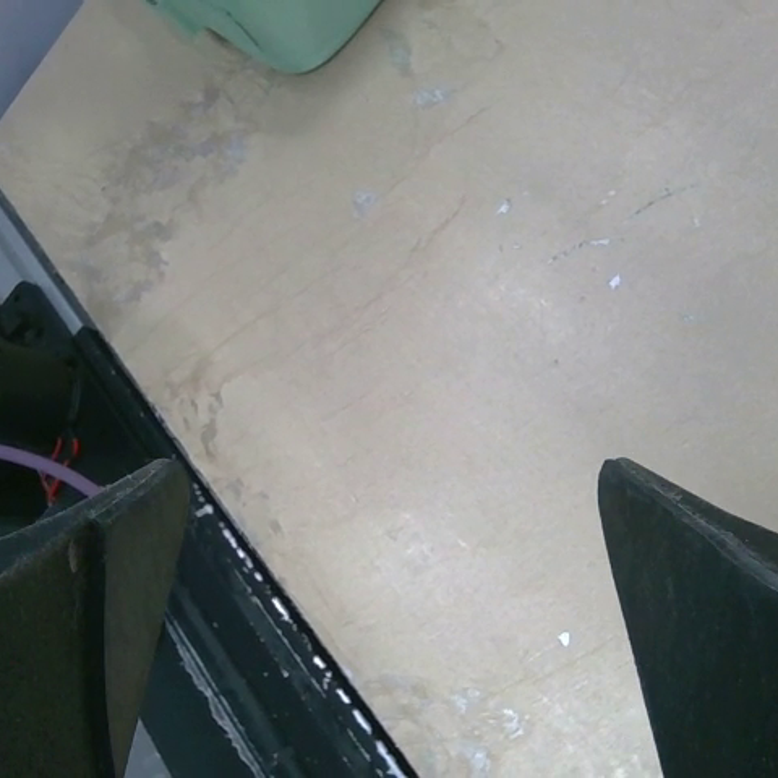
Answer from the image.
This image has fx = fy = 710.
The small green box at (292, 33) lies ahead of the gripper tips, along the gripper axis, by 0.334 meters.
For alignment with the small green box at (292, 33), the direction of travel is left.
